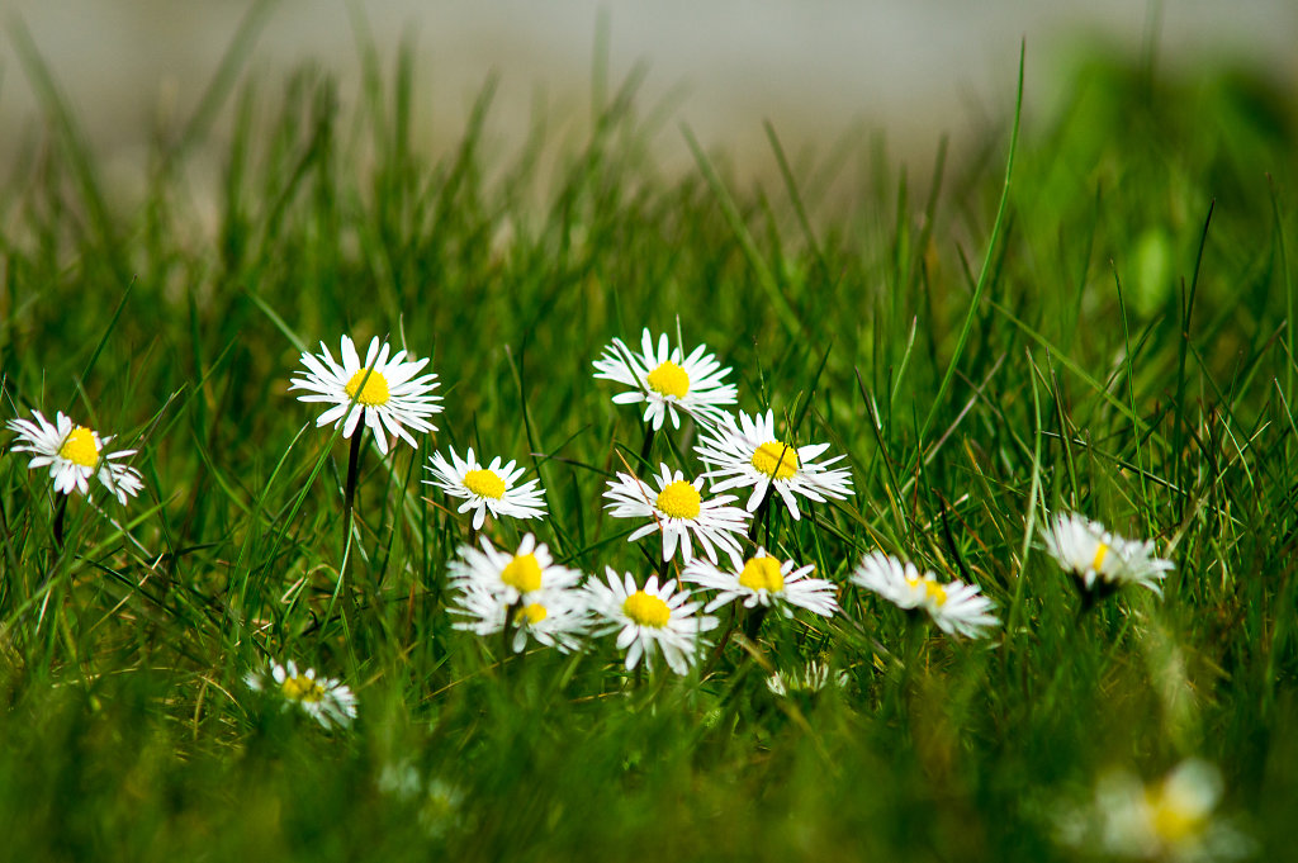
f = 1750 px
> Any idea how far the white and yellow flower @ x=764, y=586 is from the spot at x=165, y=638?
My estimate is 0.098 meters.
> I'd like the distance from the camera to the white and yellow flower @ x=764, y=586.
It's about 0.261 meters away.
> How far does the camera sit from the spot at x=678, y=619?
It's roughly 0.263 meters from the lens.
> What distance is there between the spot at x=4, y=564 and the spot at x=678, y=619?
0.110 meters
> Can you tell how far the spot at x=662, y=622 is from the camera?
That's 0.259 meters.
> Depth estimate for the spot at x=165, y=638, please.
I'd say 0.282 meters.
> Estimate depth: the spot at x=4, y=564.
Maybe 0.281 meters.
